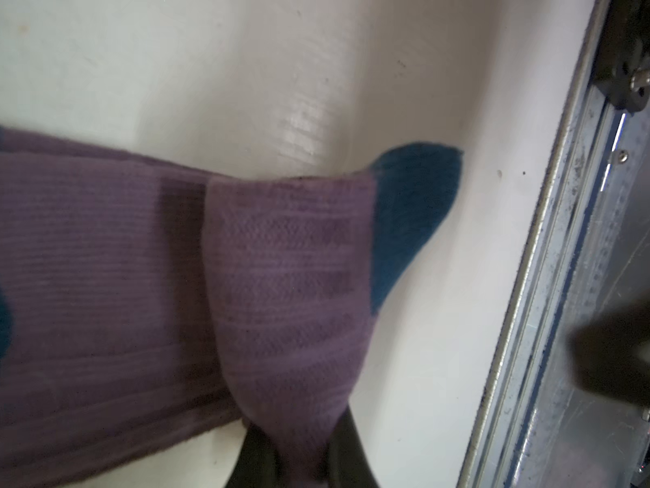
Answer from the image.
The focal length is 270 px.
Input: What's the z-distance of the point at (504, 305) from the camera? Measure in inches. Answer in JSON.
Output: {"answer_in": 7.7}
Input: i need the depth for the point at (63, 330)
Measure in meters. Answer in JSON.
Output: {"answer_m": 0.065}
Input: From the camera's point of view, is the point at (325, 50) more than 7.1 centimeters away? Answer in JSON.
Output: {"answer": true}
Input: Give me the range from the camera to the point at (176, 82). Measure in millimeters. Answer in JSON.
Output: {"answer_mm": 73}
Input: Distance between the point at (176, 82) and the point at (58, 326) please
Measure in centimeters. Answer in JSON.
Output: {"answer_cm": 6.8}
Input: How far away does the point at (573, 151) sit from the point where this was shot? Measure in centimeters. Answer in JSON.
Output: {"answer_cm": 20.0}
